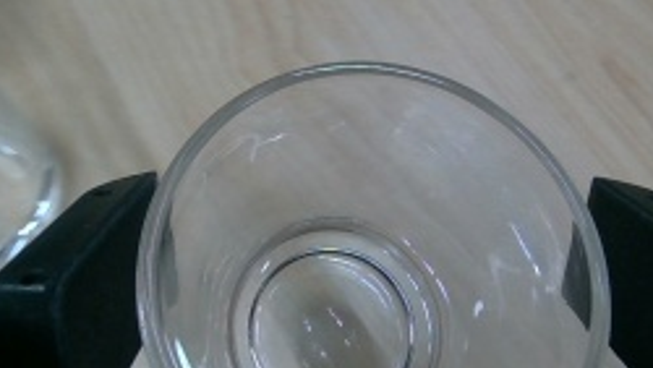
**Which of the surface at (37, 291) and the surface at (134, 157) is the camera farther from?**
The surface at (134, 157).

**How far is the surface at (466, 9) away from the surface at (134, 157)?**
0.154 m.

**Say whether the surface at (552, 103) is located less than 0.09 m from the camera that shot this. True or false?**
False.

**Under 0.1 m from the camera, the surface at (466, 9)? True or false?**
False.

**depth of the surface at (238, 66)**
0.237 m.

